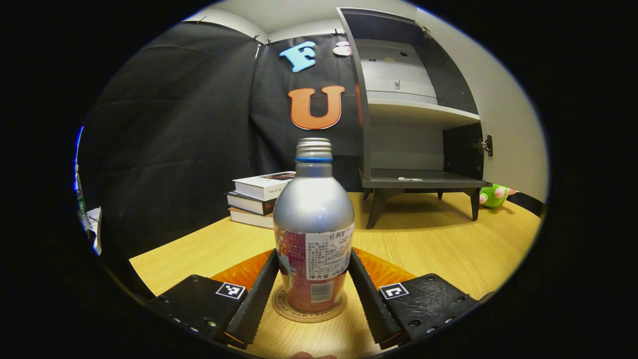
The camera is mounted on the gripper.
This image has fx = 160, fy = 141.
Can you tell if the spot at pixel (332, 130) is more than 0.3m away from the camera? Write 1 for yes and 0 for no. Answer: 1
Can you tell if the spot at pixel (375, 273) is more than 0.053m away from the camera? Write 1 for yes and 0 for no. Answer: 1
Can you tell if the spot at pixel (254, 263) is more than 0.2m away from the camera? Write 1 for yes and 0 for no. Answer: 0
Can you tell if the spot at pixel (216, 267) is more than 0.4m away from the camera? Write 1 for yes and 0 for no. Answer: 0
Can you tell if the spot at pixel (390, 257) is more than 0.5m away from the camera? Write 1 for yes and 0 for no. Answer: 0
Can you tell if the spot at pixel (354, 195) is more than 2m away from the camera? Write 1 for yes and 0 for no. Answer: 0
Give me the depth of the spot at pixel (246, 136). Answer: 0.783m.
